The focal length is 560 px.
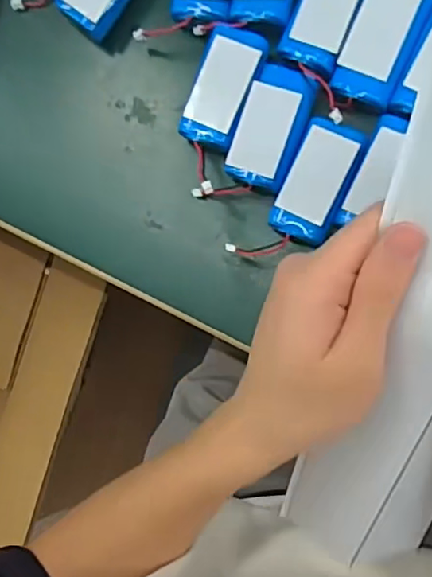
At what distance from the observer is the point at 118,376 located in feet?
2.767

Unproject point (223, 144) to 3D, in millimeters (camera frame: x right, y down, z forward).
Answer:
(6, -83, 352)

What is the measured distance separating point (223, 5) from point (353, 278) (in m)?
0.212

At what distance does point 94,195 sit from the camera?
1.513 ft

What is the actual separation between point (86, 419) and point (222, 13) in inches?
23.49

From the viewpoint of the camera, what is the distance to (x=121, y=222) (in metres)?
0.468

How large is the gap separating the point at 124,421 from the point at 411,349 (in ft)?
2.215

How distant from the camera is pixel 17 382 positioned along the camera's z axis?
645 millimetres

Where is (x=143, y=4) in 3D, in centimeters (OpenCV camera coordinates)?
(-4.3, -17.3, 38.8)

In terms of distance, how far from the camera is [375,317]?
230 millimetres

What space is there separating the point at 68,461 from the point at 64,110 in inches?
20.18

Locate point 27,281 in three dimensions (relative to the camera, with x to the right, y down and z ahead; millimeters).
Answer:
(-209, -2, 655)

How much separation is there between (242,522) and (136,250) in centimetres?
23.6

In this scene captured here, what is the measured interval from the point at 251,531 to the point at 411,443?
0.199 metres

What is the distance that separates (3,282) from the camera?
66.2 centimetres

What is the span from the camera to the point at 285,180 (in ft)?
1.110

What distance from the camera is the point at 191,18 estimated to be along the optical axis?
0.368 meters

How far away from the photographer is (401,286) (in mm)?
226
